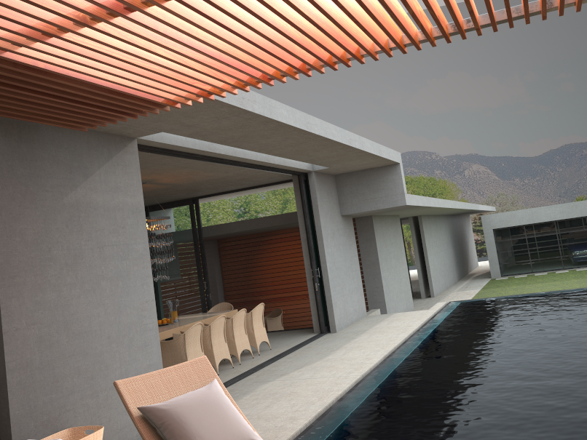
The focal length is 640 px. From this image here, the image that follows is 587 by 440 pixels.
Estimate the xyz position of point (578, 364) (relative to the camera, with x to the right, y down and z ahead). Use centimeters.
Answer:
(323, 163, 739)

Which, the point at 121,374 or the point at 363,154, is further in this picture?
the point at 363,154

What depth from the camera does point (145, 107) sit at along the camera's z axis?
5441 mm

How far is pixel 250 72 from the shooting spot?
4.82m

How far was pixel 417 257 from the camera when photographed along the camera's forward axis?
23531 millimetres

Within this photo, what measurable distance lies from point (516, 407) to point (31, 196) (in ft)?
15.9

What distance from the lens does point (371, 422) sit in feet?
20.7

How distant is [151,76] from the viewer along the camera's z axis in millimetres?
4553

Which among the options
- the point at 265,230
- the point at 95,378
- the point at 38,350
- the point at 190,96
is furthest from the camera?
the point at 265,230

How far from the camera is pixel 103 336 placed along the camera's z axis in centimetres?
649

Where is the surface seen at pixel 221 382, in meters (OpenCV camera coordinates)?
(-0.46, 1.03, 4.17)

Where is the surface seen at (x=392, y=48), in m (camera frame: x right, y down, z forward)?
(0.74, -1.29, 4.76)

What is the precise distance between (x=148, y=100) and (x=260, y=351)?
24.2 ft

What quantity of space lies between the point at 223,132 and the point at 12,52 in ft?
14.0

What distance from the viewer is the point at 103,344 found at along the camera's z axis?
6462mm

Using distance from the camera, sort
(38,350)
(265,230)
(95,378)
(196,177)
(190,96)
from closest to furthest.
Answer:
(190,96)
(38,350)
(95,378)
(196,177)
(265,230)

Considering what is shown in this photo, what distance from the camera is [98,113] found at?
538cm

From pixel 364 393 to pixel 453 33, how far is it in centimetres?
446

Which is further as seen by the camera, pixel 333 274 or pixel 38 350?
pixel 333 274

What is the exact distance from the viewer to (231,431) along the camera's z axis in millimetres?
3722

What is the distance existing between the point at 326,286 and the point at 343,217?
2.10 m

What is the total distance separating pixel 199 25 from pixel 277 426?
172 inches

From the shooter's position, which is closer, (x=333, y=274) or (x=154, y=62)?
(x=154, y=62)
